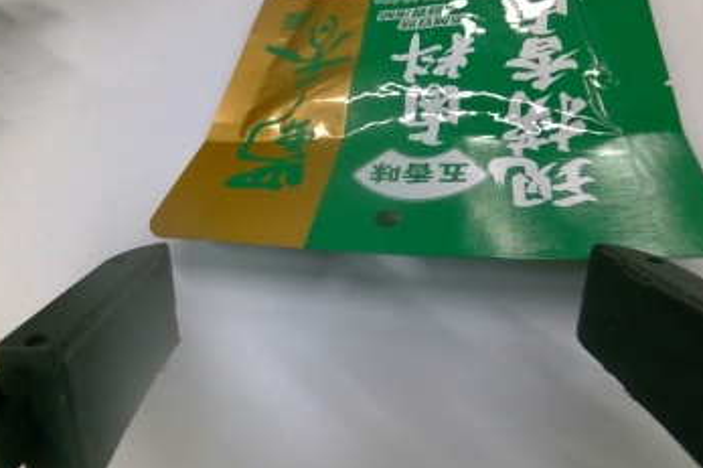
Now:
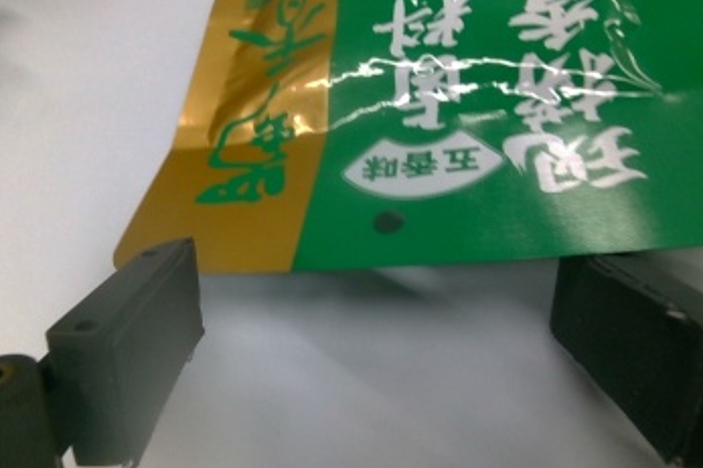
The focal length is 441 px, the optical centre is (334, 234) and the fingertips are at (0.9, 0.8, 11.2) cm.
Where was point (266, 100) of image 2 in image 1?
[293, 107]
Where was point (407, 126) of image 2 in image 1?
[411, 141]
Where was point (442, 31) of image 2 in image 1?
[449, 65]
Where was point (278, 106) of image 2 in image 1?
[303, 113]
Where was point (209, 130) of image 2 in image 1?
[241, 128]
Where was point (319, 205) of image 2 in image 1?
[331, 198]
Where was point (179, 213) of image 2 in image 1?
[209, 193]
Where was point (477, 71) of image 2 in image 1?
[474, 101]
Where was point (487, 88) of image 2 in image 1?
[481, 115]
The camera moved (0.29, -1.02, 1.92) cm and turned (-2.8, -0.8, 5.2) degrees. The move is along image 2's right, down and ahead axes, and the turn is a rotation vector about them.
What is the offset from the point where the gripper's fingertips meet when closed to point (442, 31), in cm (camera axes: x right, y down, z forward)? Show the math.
Match in image 1: (449, 65)
Lens distortion: small
Without the rotation = (449, 65) rotated by (2.8, 0.8, -5.2) degrees = (441, 29)
Parallax in y = 29 − 31 = -2 px, too small to triangulate
Estimated depth ≈ 13.2 cm
Right of the camera = (x − centre x) × depth / focal length = (442 − 334) × 13.2 / 441 = 3.2 cm
Down from the camera = (y − centre y) × depth / focal length = (31 − 234) × 13.2 / 441 = -6.1 cm
Offset = (right, down, depth) − fingertips = (3.2, -6.1, 13.2) − (0.9, 0.8, 11.2) = (2.3, -6.9, 2.0) cm
Between the fingers? no
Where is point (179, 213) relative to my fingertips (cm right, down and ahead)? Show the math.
Match in image 1: (209, 193)
Lens distortion: small
Without the rotation = (209, 193) rotated by (2.8, 0.8, -5.2) degrees = (211, 183)
Parallax in x = 211 − 179 = 32 px
Pixels from centre = 211 − 334 = -123 px
Depth = (focal length × move right − pixels from centre × move ahead) / parallax = (441 × 0.29 − (-123) × 1.92) / 32 = (127.89 − (-236.16)) / 32 = 364.05 / 32 = 11.4 cm
Right of the camera = (x − centre x) × depth / focal length = (179 − 334) × 11.4 / 441 = -4.0 cm
Down from the camera = (y − centre y) × depth / focal length = (213 − 234) × 11.4 / 441 = -0.5 cm
Offset = (right, down, depth) − fingertips = (-4.0, -0.5, 11.4) − (0.9, 0.8, 11.2) = (-4.9, -1.3, 0.2) cm
Between the fingers? maybe
